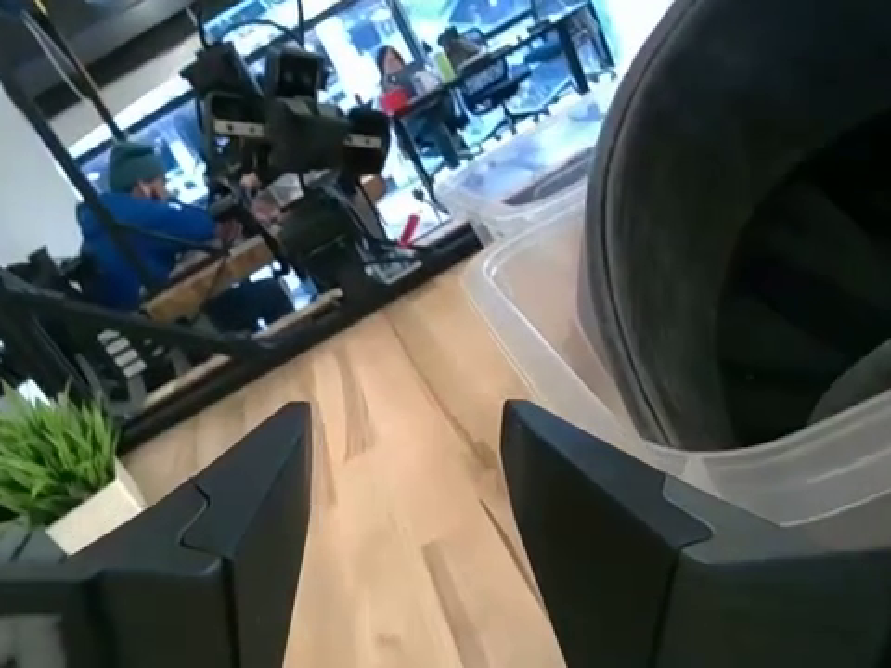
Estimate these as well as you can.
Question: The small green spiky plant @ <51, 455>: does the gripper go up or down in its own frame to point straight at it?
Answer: down

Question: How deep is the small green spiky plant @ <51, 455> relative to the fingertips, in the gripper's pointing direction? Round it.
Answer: 12 in

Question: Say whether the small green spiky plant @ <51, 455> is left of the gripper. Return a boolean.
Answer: true

